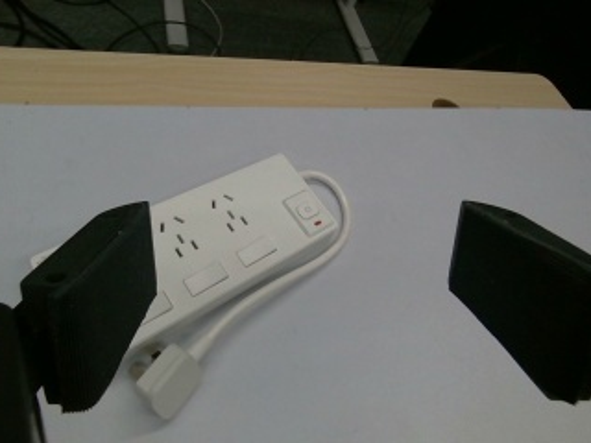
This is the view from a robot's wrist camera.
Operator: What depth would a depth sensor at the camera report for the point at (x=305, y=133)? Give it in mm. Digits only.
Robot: 410
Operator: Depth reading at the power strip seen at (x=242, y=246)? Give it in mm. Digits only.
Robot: 298
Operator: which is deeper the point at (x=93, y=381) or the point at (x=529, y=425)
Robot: point at (x=529, y=425)
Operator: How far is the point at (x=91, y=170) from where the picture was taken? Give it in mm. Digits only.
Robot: 320
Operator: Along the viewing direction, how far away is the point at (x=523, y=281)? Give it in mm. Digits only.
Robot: 86
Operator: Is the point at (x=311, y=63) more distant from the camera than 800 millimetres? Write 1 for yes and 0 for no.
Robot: 0
